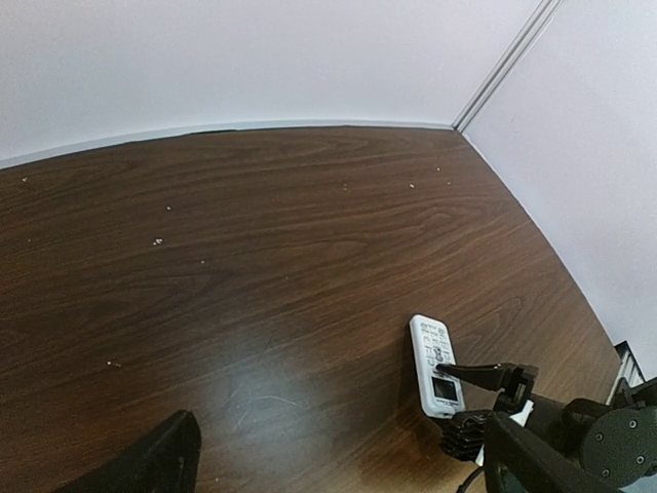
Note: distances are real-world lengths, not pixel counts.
### What's the length of the vector from point (601, 476) to point (191, 333)? Roughly is fine.
362 millimetres

### What's the range from the camera to point (432, 75)? Roughly is fine.
649 millimetres

### Depth order question: does point (191, 333) come after point (621, 301) going away from the camera? Answer yes or no.
no

### From the camera, how far is point (601, 476)? Roughly is fine.
158 millimetres

### point (315, 237) vs point (305, 478), which is further away
point (315, 237)

